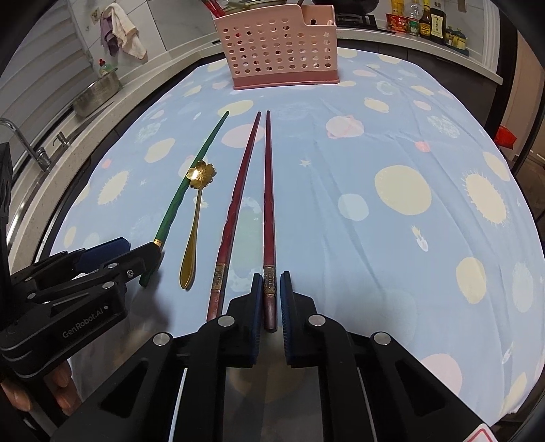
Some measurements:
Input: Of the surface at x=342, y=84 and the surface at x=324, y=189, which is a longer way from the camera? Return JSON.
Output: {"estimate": "surface at x=342, y=84"}
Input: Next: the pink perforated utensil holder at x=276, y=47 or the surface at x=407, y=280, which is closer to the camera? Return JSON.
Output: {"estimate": "surface at x=407, y=280"}
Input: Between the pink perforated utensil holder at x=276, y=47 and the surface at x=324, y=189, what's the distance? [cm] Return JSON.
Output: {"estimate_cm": 25.9}
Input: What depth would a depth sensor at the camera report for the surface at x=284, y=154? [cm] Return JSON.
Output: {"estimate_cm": 18.7}
